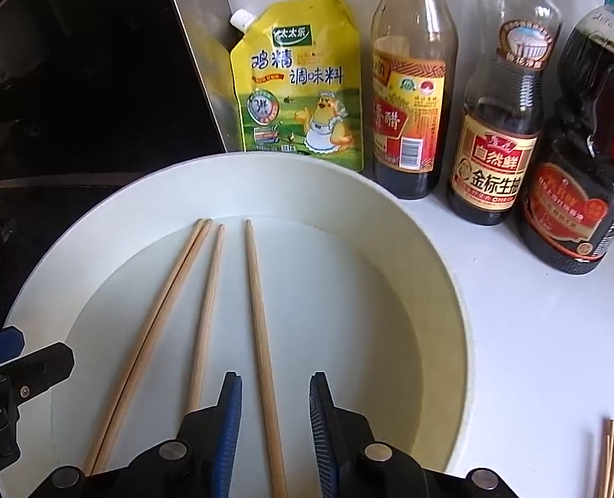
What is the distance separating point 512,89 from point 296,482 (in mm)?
288

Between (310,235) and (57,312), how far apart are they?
0.685ft

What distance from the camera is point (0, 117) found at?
35.7cm

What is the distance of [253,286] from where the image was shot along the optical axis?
23.9 cm

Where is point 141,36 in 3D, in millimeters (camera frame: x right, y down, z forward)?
(-134, -191, 238)

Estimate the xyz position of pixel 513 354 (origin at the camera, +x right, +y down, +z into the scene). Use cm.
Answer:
(15.1, 6.9, 21.3)

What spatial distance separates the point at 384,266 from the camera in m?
0.232

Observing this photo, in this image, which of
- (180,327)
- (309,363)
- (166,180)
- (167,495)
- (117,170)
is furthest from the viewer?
(117,170)

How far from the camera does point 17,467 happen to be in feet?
0.412

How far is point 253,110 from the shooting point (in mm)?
335

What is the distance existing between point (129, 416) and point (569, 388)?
0.312 meters

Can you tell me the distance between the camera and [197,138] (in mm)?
322

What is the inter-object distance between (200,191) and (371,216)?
134mm

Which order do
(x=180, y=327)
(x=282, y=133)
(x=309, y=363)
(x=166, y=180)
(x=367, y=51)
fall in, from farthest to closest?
(x=282, y=133)
(x=367, y=51)
(x=166, y=180)
(x=180, y=327)
(x=309, y=363)

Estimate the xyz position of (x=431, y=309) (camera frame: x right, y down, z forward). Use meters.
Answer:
(0.069, 0.031, 0.183)

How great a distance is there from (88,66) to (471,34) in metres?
0.340

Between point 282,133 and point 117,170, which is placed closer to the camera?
point 282,133

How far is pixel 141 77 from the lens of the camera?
10.75 inches

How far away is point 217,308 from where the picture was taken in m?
0.234

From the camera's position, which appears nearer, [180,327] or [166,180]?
[180,327]

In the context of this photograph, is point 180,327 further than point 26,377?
Yes

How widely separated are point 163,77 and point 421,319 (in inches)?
11.29

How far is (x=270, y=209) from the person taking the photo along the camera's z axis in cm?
27.4
